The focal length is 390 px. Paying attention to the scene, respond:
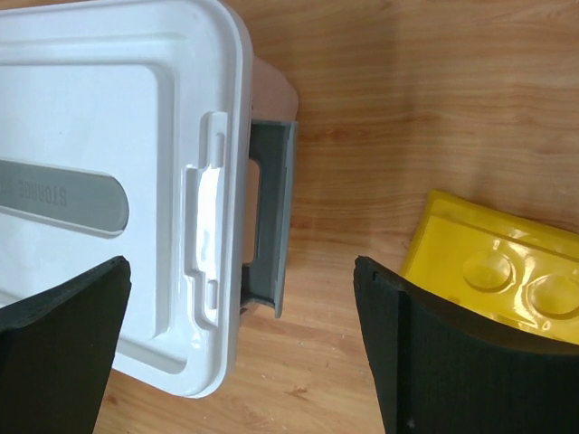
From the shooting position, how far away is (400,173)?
0.980ft

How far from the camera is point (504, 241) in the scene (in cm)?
26.8

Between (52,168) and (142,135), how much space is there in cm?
7.3

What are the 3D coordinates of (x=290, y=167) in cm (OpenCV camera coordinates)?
(0.0, -2.5, 19.7)

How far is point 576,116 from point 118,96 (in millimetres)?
273

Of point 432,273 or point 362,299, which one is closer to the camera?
point 362,299

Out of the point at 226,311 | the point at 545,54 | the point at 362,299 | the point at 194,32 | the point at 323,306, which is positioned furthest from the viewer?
the point at 323,306

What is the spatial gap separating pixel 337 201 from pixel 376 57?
11.1 cm

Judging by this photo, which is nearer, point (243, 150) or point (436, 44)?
point (243, 150)

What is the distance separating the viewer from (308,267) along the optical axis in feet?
1.118

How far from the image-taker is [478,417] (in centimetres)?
7.0

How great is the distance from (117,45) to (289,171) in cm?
10.7

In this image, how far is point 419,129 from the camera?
0.946ft

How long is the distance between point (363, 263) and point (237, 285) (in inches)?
3.22

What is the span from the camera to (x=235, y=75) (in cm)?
17.6

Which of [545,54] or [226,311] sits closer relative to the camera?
[226,311]

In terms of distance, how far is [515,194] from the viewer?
27.4 cm

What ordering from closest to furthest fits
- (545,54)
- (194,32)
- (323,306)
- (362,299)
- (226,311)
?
(362,299), (194,32), (226,311), (545,54), (323,306)

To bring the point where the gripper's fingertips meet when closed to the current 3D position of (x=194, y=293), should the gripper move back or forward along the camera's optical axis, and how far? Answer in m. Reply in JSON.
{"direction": "forward", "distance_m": 0.046}

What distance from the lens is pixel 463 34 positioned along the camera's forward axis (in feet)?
0.879

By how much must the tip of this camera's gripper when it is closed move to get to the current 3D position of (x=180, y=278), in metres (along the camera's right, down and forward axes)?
(-0.038, 0.013, 0.048)

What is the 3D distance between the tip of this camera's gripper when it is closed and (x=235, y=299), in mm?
58

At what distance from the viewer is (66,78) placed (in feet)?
0.657

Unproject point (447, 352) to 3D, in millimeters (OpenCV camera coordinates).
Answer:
(31, 27, 80)

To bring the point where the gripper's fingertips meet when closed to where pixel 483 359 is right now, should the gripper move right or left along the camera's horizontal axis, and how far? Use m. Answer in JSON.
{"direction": "right", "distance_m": 0.051}

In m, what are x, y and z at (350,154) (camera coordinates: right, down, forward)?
(0.047, -0.049, 0.309)

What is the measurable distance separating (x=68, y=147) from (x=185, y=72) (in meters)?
0.088
